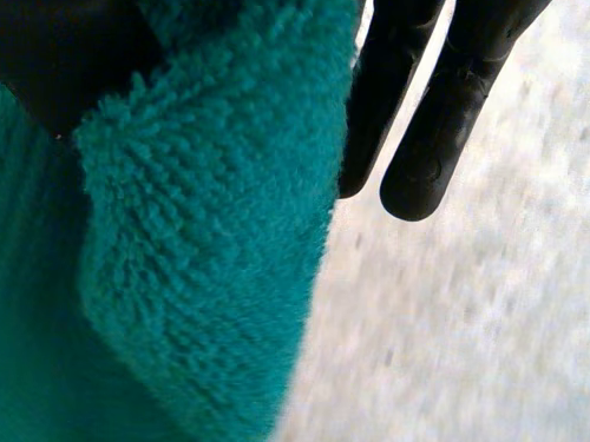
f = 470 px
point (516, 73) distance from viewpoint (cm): 67.7
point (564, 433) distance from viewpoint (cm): 51.8
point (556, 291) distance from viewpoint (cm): 57.4
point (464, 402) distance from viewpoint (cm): 50.9
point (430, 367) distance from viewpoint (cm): 51.5
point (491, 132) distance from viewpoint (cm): 63.6
